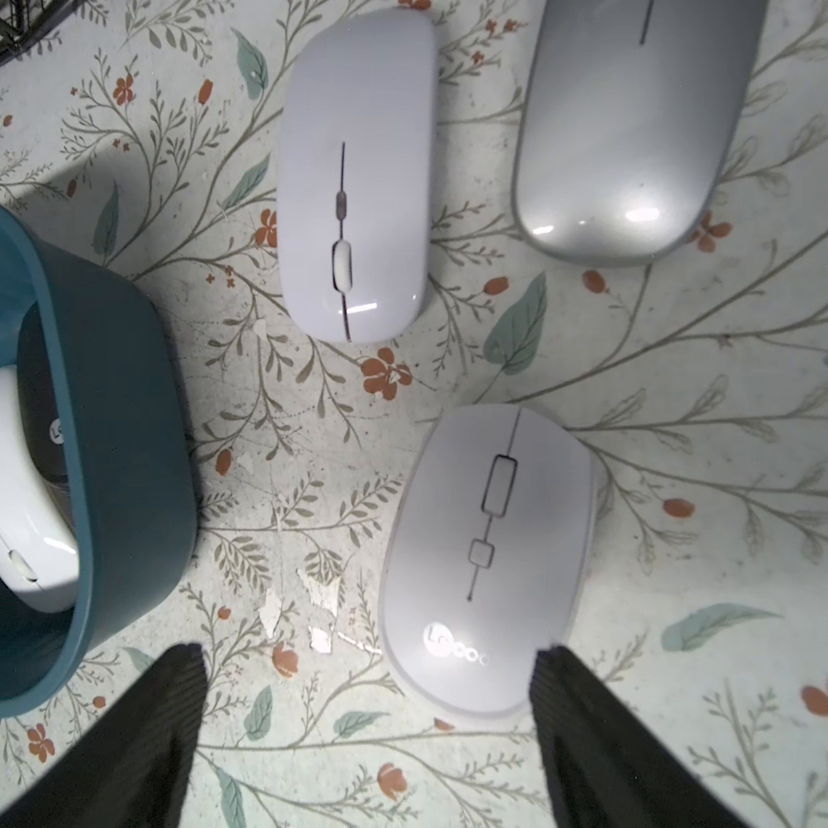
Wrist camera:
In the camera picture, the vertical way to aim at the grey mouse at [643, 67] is up.
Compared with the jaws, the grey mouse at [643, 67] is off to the right.
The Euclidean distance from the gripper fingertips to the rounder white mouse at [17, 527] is 18.5 cm.
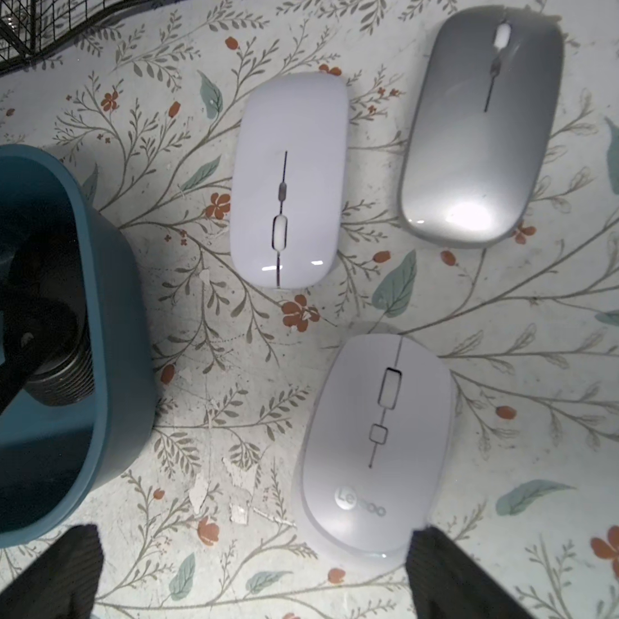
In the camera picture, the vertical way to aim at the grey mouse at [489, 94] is up.
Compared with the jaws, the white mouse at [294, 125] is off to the right.
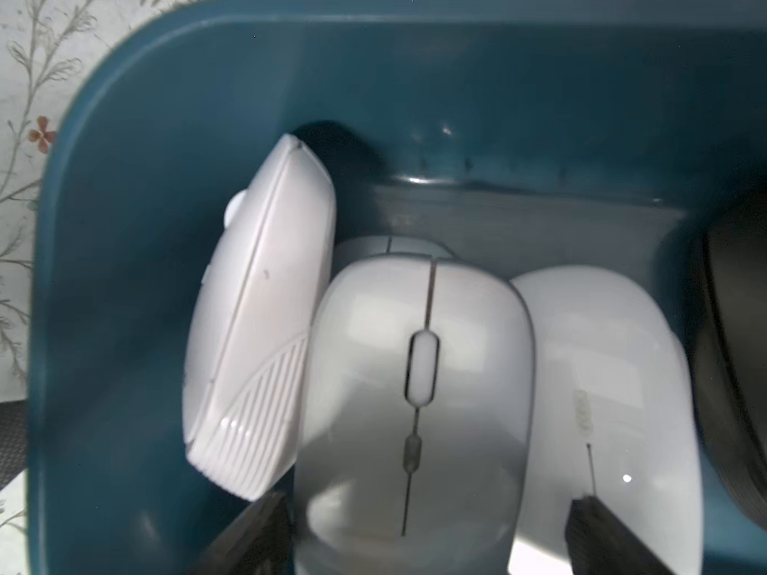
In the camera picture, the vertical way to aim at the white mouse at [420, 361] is up.
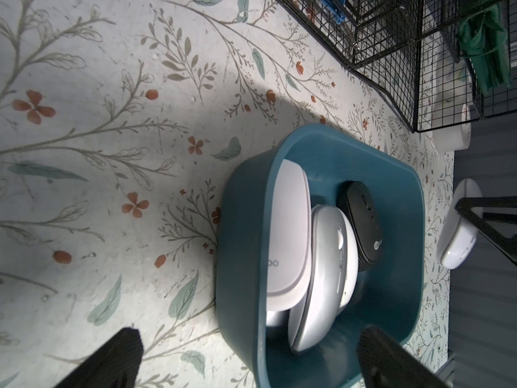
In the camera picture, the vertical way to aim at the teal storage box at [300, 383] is down.
